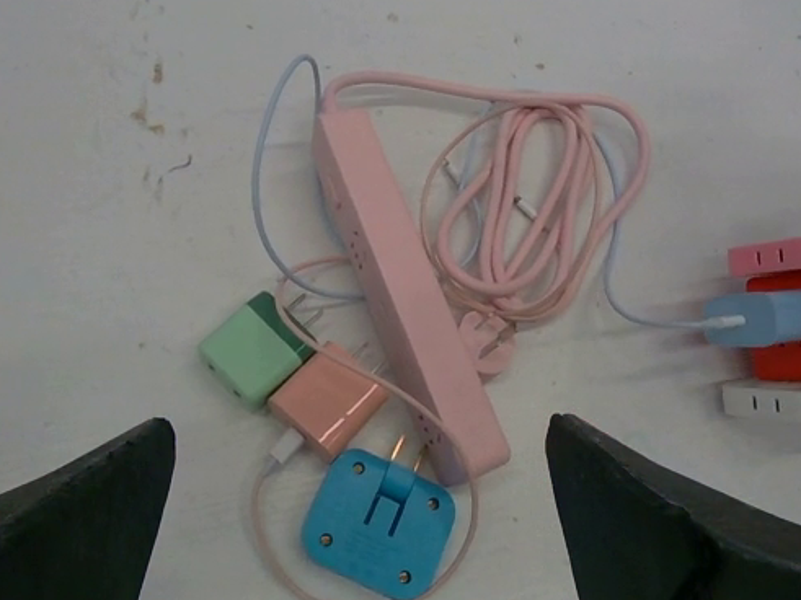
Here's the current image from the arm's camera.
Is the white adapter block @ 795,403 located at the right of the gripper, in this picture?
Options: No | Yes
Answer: Yes
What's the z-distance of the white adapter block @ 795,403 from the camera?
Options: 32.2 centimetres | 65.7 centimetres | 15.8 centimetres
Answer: 32.2 centimetres
